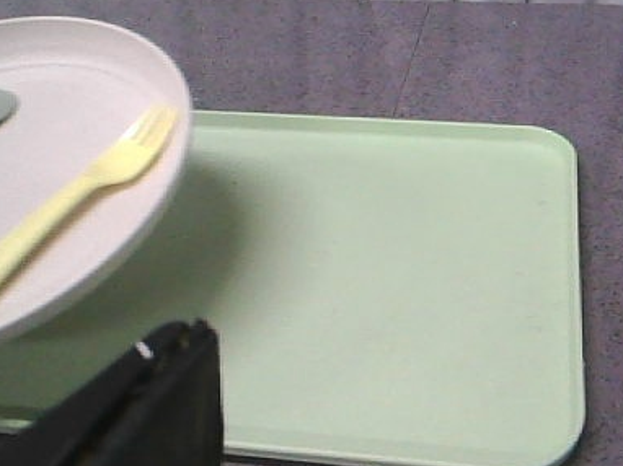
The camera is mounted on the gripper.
In the left-right direction, the plate at (83,75) is displaced from the claw by 21 cm to the left.
Laterally, the tray at (380,266) lies away from the gripper tips by 3 cm to the left.
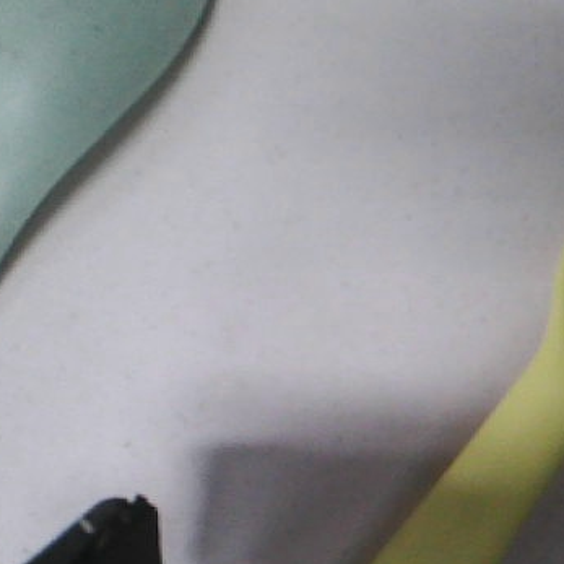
In the left-right direction, the grey-green spoon is displaced from the claw by 5 cm to the left.
Laterally, the plate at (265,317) lies away from the gripper tips by 2 cm to the left.
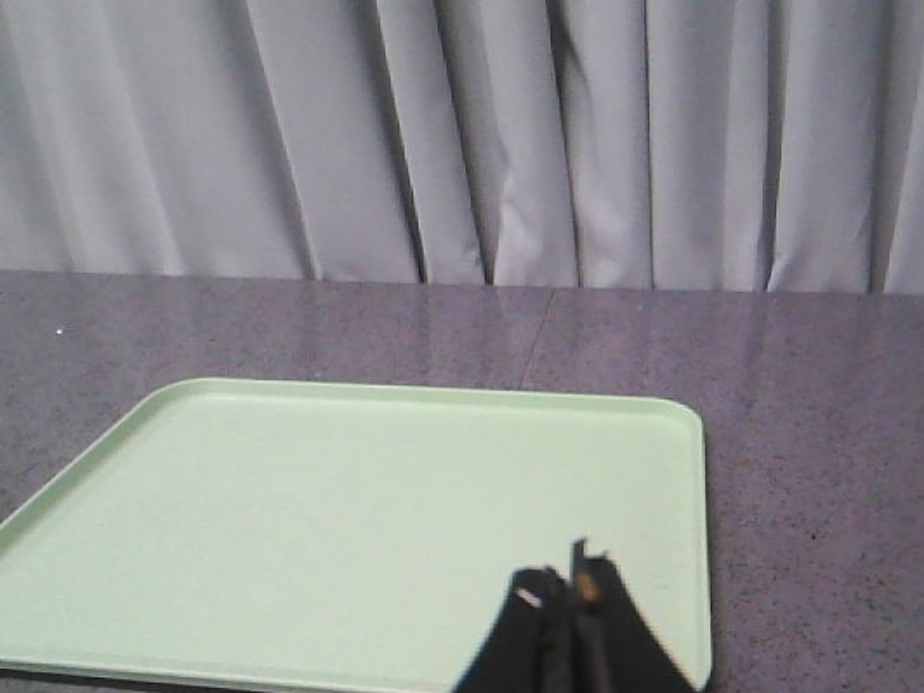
In the left-right direction, the light-green tray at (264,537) is displaced from the claw by 16 cm to the left.
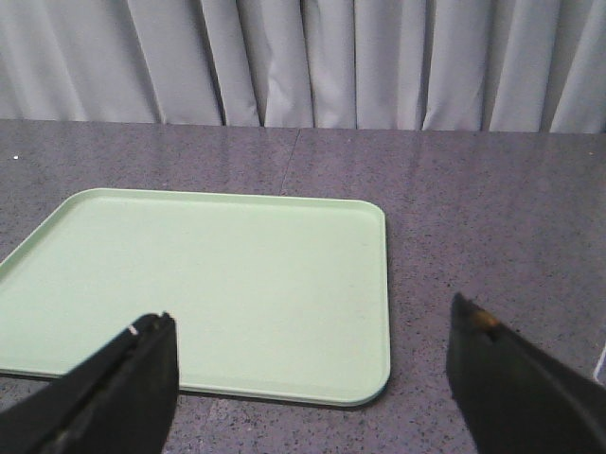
In the left-right direction, the light-green tray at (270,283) is displaced from the claw by 3 cm to the left.
